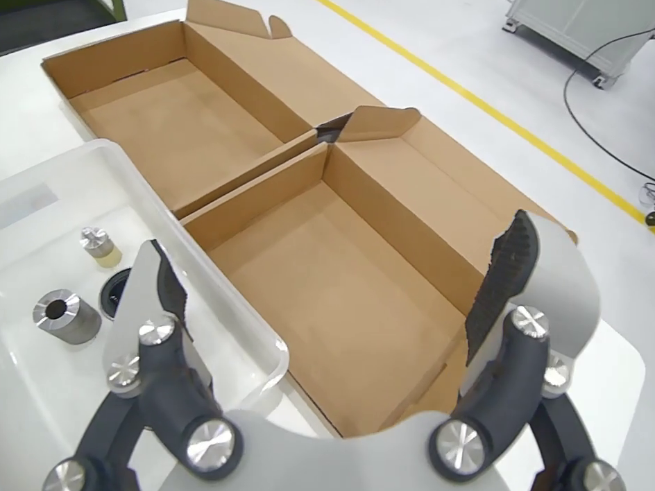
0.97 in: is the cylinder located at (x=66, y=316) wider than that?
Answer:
yes
